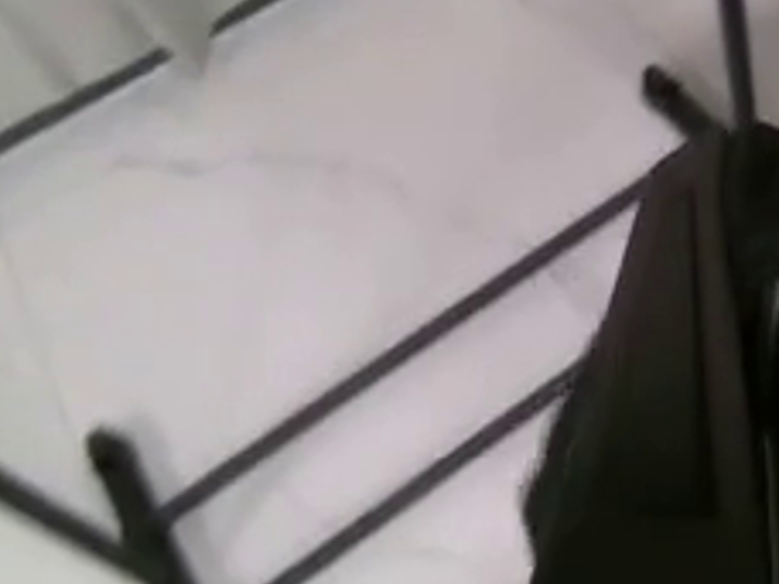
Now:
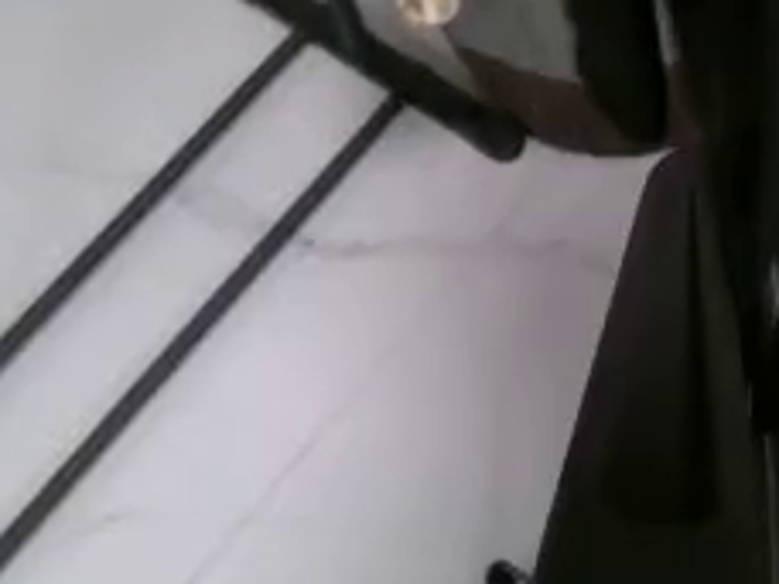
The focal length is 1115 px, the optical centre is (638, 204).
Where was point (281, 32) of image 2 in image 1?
[677, 142]
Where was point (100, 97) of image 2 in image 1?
[508, 167]
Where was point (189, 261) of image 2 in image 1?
[549, 333]
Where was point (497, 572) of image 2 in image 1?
out of view
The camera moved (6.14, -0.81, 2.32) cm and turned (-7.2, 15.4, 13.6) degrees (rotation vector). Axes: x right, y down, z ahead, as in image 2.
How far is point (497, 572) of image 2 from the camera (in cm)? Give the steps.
Same point in image 1: out of view, so can't triangulate
Depth by eye ≈ 93.8 cm
